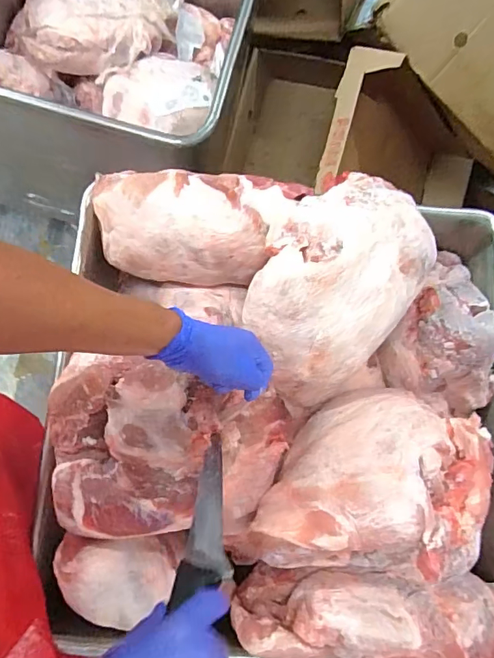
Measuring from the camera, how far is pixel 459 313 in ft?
2.307

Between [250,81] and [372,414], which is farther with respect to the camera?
[250,81]

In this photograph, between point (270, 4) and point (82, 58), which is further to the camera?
point (270, 4)

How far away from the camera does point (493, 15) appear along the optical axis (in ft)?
2.814

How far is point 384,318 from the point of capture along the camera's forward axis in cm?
60.5

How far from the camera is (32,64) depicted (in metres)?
1.162

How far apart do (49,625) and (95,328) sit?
41.0 cm

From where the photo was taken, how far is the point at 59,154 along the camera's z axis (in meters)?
1.010

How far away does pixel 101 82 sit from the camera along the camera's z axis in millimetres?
1182

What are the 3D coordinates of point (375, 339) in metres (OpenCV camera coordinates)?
(0.166, 0.014, 0.610)

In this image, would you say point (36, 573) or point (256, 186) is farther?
point (256, 186)

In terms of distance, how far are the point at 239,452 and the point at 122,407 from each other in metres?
0.155

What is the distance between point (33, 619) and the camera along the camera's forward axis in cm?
53.7

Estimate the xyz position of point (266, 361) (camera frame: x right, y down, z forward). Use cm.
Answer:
(2.3, 3.8, 54.9)

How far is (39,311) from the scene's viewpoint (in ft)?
1.201

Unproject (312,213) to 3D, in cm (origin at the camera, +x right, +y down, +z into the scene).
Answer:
(8.2, -14.5, 60.2)

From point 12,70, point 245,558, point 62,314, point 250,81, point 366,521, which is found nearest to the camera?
point 62,314

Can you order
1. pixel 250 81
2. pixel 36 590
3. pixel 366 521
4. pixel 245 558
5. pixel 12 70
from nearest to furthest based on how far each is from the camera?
pixel 366 521
pixel 36 590
pixel 245 558
pixel 12 70
pixel 250 81

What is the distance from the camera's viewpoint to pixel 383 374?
0.750m

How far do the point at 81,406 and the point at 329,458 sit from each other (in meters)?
0.297

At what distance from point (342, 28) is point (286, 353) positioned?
986 mm

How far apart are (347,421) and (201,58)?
1.114m

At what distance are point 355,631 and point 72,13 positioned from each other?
132.7cm
